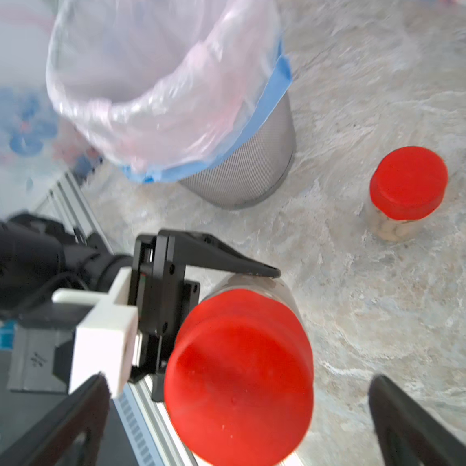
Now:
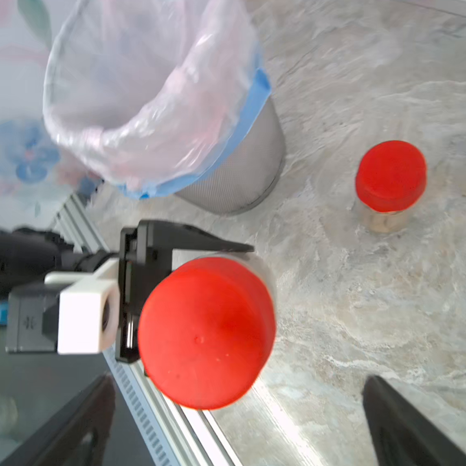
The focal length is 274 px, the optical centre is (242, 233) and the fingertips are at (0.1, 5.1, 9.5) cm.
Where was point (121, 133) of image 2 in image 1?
[131, 108]
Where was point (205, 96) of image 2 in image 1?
[226, 77]
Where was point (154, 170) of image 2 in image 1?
[162, 153]
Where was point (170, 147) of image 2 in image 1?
[182, 129]
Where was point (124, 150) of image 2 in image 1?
[134, 127]
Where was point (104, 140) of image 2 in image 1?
[112, 114]
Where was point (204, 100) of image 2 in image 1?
[225, 82]
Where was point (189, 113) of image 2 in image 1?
[208, 93]
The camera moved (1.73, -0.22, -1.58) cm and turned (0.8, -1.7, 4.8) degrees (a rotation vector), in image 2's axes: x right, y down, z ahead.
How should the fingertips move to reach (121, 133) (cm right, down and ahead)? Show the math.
In image 1: (131, 108)
Lens distortion: small, but non-square pixels can throw off triangulation
Depth ≈ 25.1 cm
Right of the camera ≈ -11.1 cm
Down from the camera ≈ -8.5 cm
Offset = (right, down, depth) − fingertips = (-11.1, -8.5, 25.1) − (0.1, 5.1, 9.5) = (-11.2, -13.6, 15.6) cm
Between the fingers? no
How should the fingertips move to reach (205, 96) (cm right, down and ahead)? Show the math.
In image 1: (226, 77)
Lens distortion: small
With the camera's turn undone = (226, 77) rotated by (-0.8, 1.7, -4.8) degrees = (222, 84)
Shift in x = 222 − 205 = 17 px
Pixels from centre = 222 − 242 = -20 px
Depth = (focal length × move right − pixels from centre × move ahead) ÷ shift = (274 × 1.73 − (-20) × (-1.58)) ÷ 17 = (474.02 − 31.6) ÷ 17 = 442.42 ÷ 17 = 26.0 cm
Right of the camera ≈ -3.5 cm
Down from the camera ≈ -12.1 cm
Offset = (right, down, depth) − fingertips = (-3.5, -12.1, 26.0) − (0.1, 5.1, 9.5) = (-3.6, -17.2, 16.5) cm
Between the fingers? no
